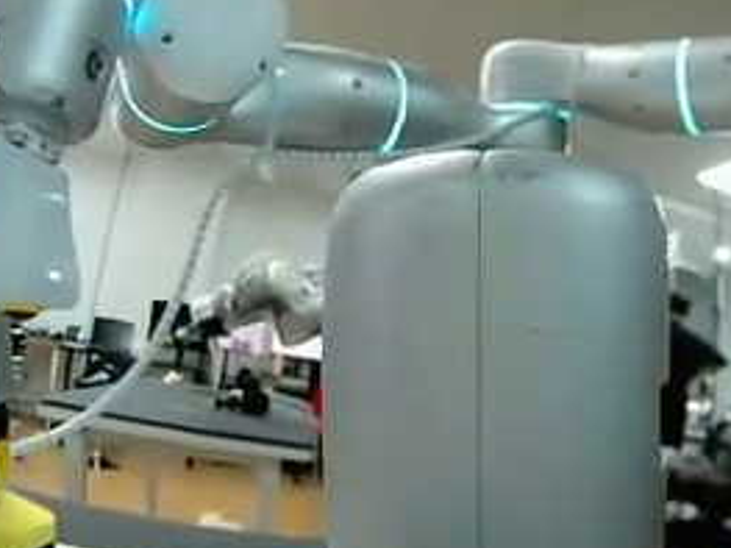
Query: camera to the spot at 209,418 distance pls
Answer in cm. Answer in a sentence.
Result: The spot at 209,418 sits 152.1cm from the camera.
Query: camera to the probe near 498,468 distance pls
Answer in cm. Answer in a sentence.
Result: The probe near 498,468 sits 6.7cm from the camera.
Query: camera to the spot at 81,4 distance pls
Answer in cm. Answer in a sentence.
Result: The spot at 81,4 sits 26.4cm from the camera.
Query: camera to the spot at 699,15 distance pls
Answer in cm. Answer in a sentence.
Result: The spot at 699,15 sits 216.3cm from the camera.
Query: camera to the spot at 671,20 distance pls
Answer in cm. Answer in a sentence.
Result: The spot at 671,20 sits 227.5cm from the camera.
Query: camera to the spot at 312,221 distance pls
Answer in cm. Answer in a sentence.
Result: The spot at 312,221 sits 481.9cm from the camera.
